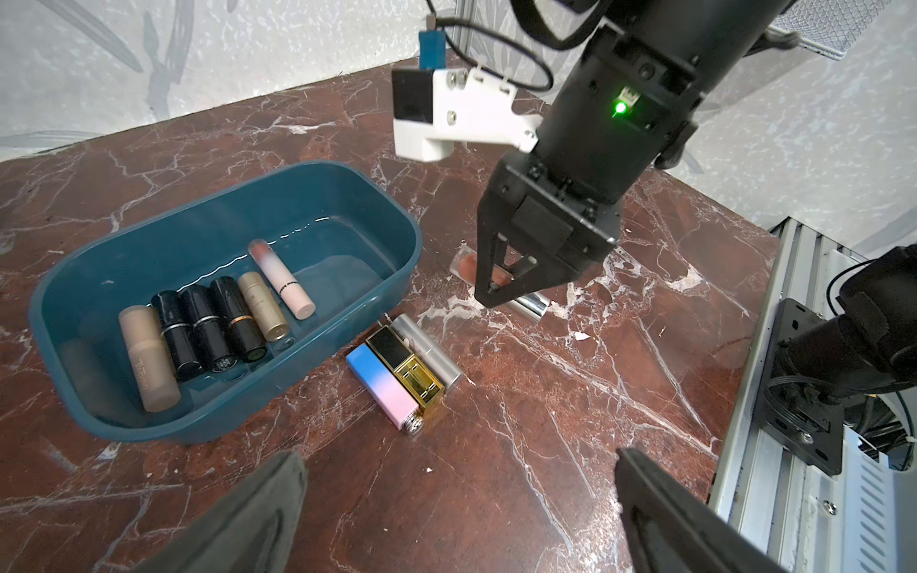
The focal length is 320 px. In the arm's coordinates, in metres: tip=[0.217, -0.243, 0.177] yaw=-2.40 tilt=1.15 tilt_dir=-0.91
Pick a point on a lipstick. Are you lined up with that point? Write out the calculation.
Lipstick: at (284, 283)
Going straight down, the gripper lands at: (415, 521)
Error right in the image ≈ -0.133 m
Error up in the image ≈ 0.164 m
Image right, in the arm's axes = (cos(yaw), sin(yaw)) = (cos(-2.40), sin(-2.40)) = (-0.737, -0.675)
Image up, in the arm's axes = (-sin(yaw), cos(yaw)) = (0.675, -0.737)
Move = error right × image right + error up × image up = -0.133 × (-0.737, -0.675) + 0.164 × (0.675, -0.737) = (0.209, -0.031) m
New position = tip + move = (0.217, -0.243) + (0.209, -0.031) = (0.426, -0.274) m
Length of the move = √(0.209² + (-0.031)²) = 0.211 m
Lined up (within 0.02 m)? 0.211 ≥ 0.02, so no
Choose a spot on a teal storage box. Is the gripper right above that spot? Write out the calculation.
Teal storage box: at (345, 235)
Going straight down, the gripper lands at: (415, 521)
Error right in the image ≈ -0.097 m
Error up in the image ≈ 0.243 m
Image right, in the arm's axes = (cos(yaw), sin(yaw)) = (cos(-2.40), sin(-2.40)) = (-0.737, -0.675)
Image up, in the arm's axes = (-sin(yaw), cos(yaw)) = (0.675, -0.737)
Move = error right × image right + error up × image up = -0.097 × (-0.737, -0.675) + 0.243 × (0.675, -0.737) = (0.236, -0.114) m
New position = tip + move = (0.217, -0.243) + (0.236, -0.114) = (0.453, -0.357) m
Length of the move = √(0.236² + (-0.114)²) = 0.262 m
Lined up (within 0.02 m)? 0.262 ≥ 0.02, so no
